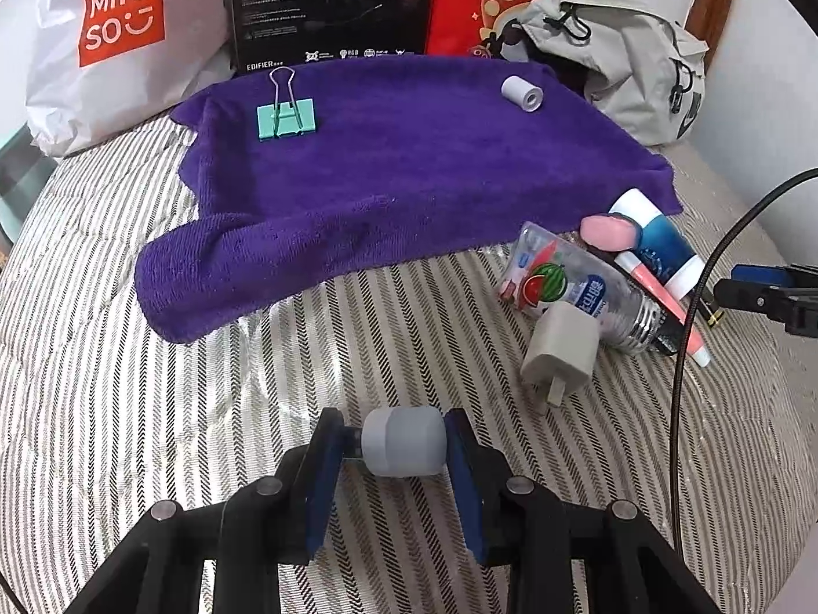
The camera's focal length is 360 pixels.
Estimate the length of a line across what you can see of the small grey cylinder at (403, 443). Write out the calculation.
True size ≈ 2.3 cm
Endpoints: (403, 406), (404, 478)
Size in pixels = √((404 - 403)² + (478 - 406)²) = 72 px
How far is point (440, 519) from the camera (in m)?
0.115
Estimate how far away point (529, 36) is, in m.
0.282
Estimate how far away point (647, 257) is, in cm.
17.8
